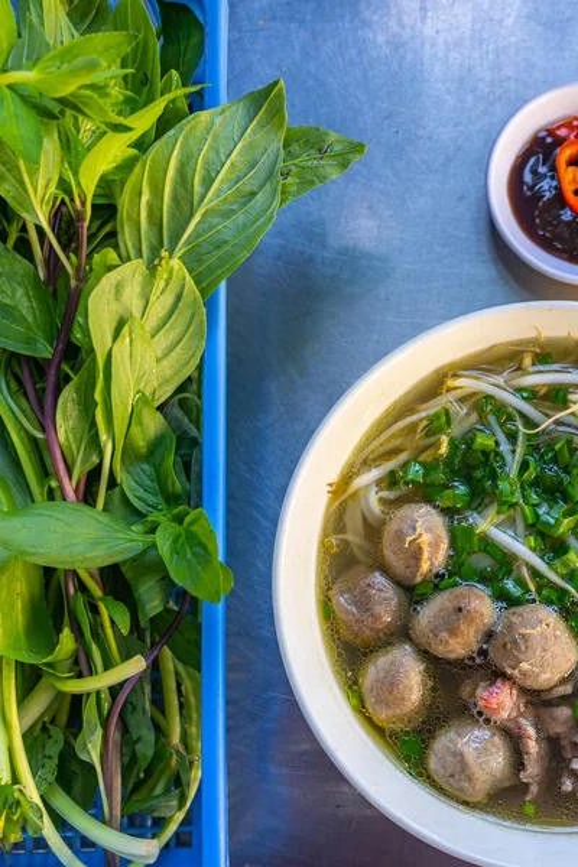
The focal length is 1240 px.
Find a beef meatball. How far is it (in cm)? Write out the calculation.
Pixel: (471, 760)
Opposite edges: (429, 749), (515, 772)
Size in the image = sqrt((515 - 429)^2 + (772 - 749)^2) = 89 px
Actual size ≈ 2.7 cm
Distance = focal length * actual size / size in the image = 1240 * 2.7 / 89 = 37.6 cm
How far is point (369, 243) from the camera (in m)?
0.453
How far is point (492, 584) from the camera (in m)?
0.399
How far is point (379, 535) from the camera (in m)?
0.408
